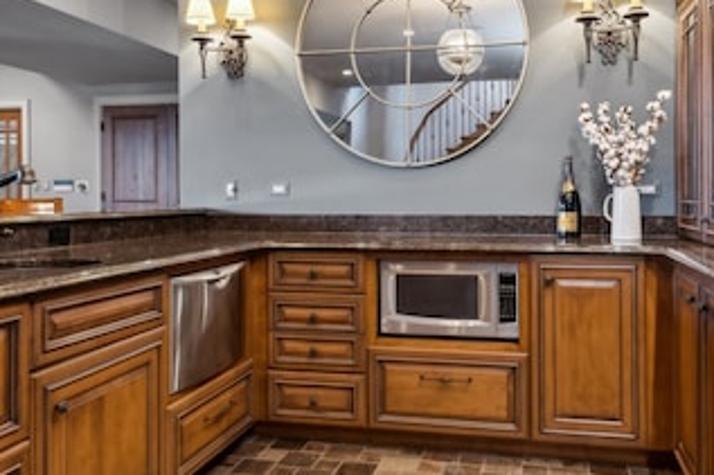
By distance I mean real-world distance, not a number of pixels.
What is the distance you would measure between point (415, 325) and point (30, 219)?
1576 mm

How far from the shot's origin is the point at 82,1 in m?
4.64

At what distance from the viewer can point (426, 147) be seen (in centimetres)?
344

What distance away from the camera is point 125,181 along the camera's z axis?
7285 millimetres

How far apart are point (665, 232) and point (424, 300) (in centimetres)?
124

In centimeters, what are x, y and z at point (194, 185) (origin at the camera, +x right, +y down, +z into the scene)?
(-92, -31, 385)

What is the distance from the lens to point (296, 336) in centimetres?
303

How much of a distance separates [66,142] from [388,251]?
568cm

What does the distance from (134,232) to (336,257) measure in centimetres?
101

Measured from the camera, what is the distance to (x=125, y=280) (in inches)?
83.8

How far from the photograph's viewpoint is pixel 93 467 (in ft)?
6.51

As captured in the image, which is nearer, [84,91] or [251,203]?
[251,203]

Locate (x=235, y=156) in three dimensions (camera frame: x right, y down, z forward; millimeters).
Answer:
(-678, -466, 3763)

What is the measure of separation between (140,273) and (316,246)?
0.92 metres

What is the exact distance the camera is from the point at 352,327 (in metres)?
2.96

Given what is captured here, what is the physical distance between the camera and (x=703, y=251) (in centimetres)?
233

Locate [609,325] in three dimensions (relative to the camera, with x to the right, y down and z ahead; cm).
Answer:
(102, 35, 262)

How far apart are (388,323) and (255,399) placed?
71cm

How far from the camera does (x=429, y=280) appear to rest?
2.87 m

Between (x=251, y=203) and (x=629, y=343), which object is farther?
(x=251, y=203)

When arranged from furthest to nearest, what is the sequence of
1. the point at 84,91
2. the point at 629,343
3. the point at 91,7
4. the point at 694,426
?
the point at 84,91 > the point at 91,7 > the point at 629,343 > the point at 694,426

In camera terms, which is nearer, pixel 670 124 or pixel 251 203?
pixel 670 124

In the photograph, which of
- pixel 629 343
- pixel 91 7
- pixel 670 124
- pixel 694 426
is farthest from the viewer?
pixel 91 7
